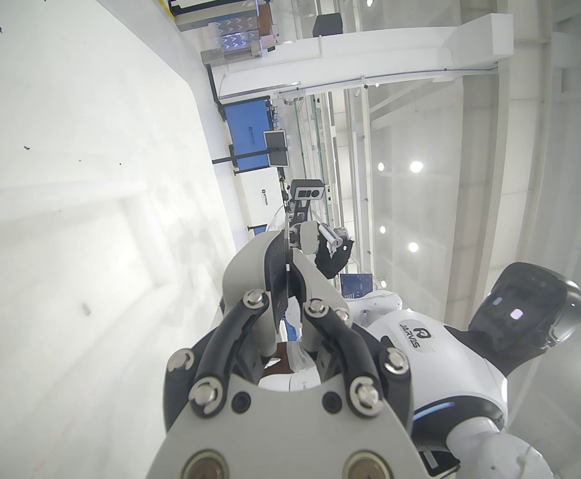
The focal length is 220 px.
Operator: Need depth of the spot at 439,96 from the camera. Tell me briefly.
Robot: Depth: 3.75m.
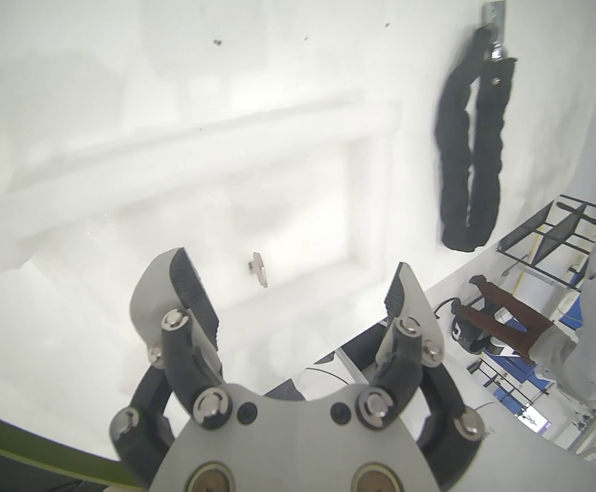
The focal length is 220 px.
Operator: Need depth of the spot at 240,30 from the camera. Tell me briefly.
Robot: Depth: 0.13m.
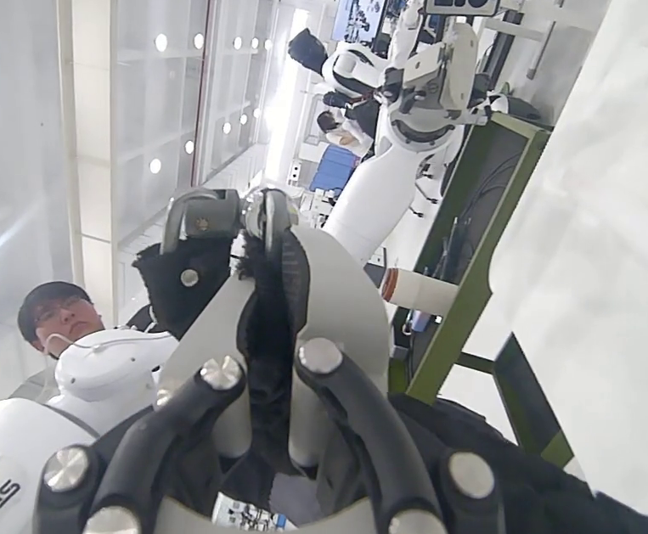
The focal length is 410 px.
Operator: Need depth of the spot at 177,472 from the camera. Tell me briefly.
Robot: Depth: 0.07m.
